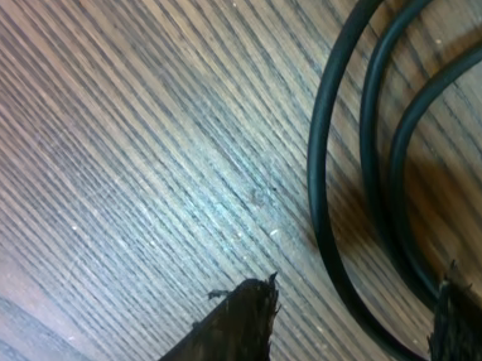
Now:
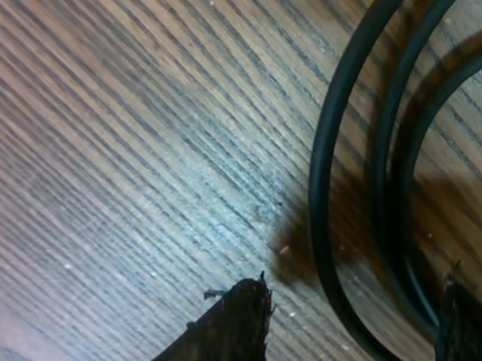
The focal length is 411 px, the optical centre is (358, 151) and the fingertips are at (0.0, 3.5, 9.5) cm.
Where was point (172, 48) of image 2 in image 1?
[194, 40]
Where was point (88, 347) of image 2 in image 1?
[83, 306]
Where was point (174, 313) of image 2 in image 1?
[167, 282]
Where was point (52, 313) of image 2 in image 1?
[55, 271]
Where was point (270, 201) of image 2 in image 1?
[266, 186]
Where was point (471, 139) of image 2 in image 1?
[450, 148]
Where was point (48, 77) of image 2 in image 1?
[82, 55]
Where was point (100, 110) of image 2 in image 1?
[123, 88]
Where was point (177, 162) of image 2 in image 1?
[186, 142]
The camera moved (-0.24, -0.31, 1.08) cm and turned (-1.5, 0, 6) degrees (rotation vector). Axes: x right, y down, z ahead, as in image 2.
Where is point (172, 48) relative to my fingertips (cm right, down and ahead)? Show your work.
Match in image 1: (194, 40)
Lens distortion: small
Corrected for the turn = (194, 40) rotated by (1.5, 0, -6) degrees = (182, 46)
Parallax in x = 182 - 172 = 10 px
Pixels from centre = 182 - 358 = -176 px
Depth = (focal length × move right - pixels from centre × move ahead) / parallax = (411 × (-0.24) - (-176) × 1.08) / 10 = (-98.64 - (-190.08)) / 10 = 91.44 / 10 = 9.1 cm
Right of the camera = (x - centre x) × depth / focal length = (172 - 358) × 9.1 / 411 = -4.1 cm
Down from the camera = (y - centre y) × depth / focal length = (48 - 151) × 9.1 / 411 = -2.3 cm
Offset = (right, down, depth) - fingertips = (-4.1, -2.3, 9.1) - (0.0, 3.5, 9.5) = (-4.1, -5.8, -0.4) cm
Would the fingertips close on that exact spot? no
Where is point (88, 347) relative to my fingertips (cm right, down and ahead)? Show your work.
Match in image 1: (83, 306)
Lens distortion: small
Corrected for the turn = (83, 306) rotated by (1.5, 0, -6) degrees = (103, 321)
Parallax in y = 321 - 347 = -26 px
Pixels from centre = 321 - 151 = 170 px
Depth = (focal length × move down - pixels from centre × move ahead) / parallax = (411 × (-0.31) - 170 × 1.08) / (-26) = (-127.41 - 183.6) / (-26) = -311.01 / (-26) = 12.0 cm
Right of the camera = (x - centre x) × depth / focal length = (88 - 358) × 12.0 / 411 = -7.9 cm
Down from the camera = (y - centre y) × depth / focal length = (347 - 151) × 12.0 / 411 = 5.7 cm
Offset = (right, down, depth) - fingertips = (-7.9, 5.7, 12.0) - (0.0, 3.5, 9.5) = (-7.9, 2.2, 2.5) cm
Would the fingertips close on that exact spot? no
